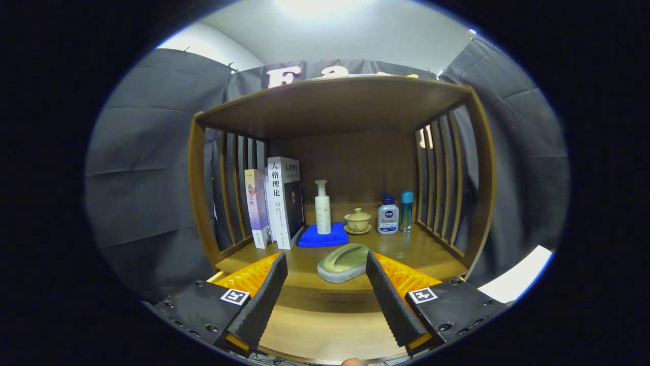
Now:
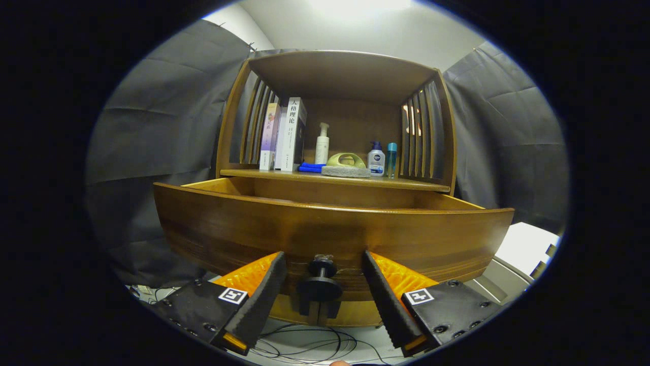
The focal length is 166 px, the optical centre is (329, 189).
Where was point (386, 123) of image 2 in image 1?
[399, 158]
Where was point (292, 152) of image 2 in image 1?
[286, 230]
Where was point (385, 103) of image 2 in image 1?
[395, 130]
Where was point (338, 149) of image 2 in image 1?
[344, 200]
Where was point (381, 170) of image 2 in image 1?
[394, 227]
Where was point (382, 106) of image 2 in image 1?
[391, 135]
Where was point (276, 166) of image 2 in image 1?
[274, 240]
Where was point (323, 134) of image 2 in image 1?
[321, 193]
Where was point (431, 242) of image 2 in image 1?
out of view
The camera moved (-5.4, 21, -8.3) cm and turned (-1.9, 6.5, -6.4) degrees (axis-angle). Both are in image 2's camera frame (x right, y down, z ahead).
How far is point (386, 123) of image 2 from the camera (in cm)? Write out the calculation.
In image 1: (399, 158)
Lens distortion: too large to triangulate
Depth by eye ≈ 62.1 cm
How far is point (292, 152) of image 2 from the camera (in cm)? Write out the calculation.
In image 1: (286, 230)
Lens distortion: too large to triangulate
Depth by eye ≈ 45.9 cm
